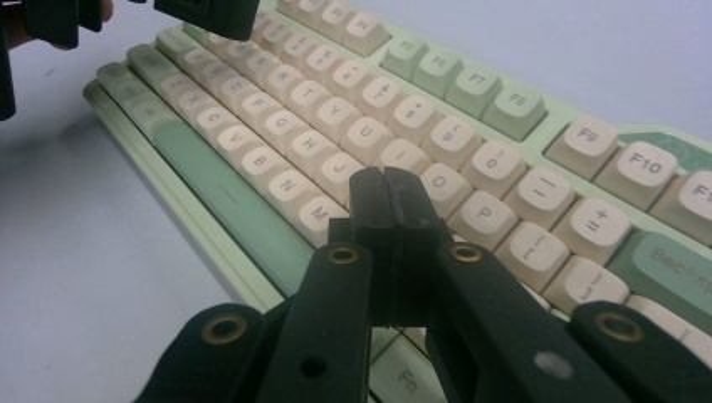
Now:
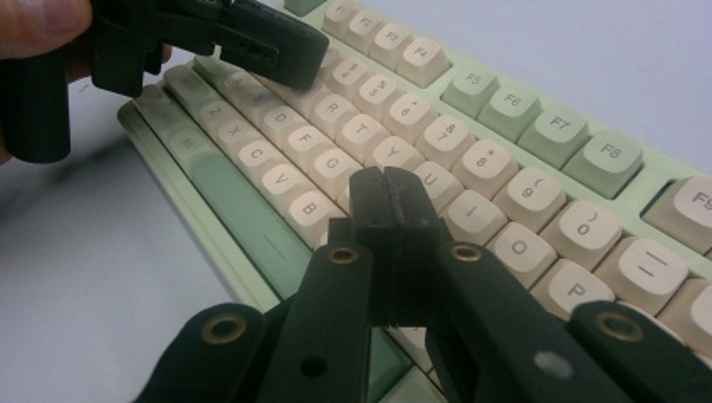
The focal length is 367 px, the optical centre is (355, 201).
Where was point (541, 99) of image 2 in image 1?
[463, 60]
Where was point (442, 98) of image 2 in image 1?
[382, 65]
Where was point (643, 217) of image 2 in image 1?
[545, 154]
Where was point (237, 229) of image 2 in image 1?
[195, 182]
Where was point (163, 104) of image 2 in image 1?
[126, 80]
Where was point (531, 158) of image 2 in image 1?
[455, 111]
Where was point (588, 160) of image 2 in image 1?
[499, 108]
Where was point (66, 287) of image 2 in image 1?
[37, 250]
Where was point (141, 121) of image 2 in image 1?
[105, 95]
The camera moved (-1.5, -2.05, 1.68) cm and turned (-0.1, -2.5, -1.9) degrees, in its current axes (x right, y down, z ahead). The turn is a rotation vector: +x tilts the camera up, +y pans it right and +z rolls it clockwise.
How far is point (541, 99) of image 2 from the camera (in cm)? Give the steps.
Same point in image 1: (463, 60)
Lens distortion: small
Without the rotation = (463, 60) rotated by (0.1, 2.5, 1.9) degrees = (485, 61)
Disparity in x = 485 - 541 = -56 px
Pixels from centre = 485 - 355 = 130 px
Depth = (focal length * move right - pixels from centre * move ahead) / disparity = (367 * (-1.5) - 130 * 1.68) / (-56) = (-550.5 - 218.4) / (-56) = -768.9 / (-56) = 13.7 cm
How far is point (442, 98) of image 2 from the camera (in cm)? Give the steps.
Same point in image 1: (382, 65)
Lens distortion: small
Without the rotation = (382, 65) rotated by (0.1, 2.5, 1.9) degrees = (403, 65)
Disparity in x = 403 - 442 = -39 px
Pixels from centre = 403 - 355 = 48 px
Depth = (focal length * move right - pixels from centre * move ahead) / disparity = (367 * (-1.5) - 48 * 1.68) / (-39) = (-550.5 - 80.64) / (-39) = -631.14 / (-39) = 16.2 cm
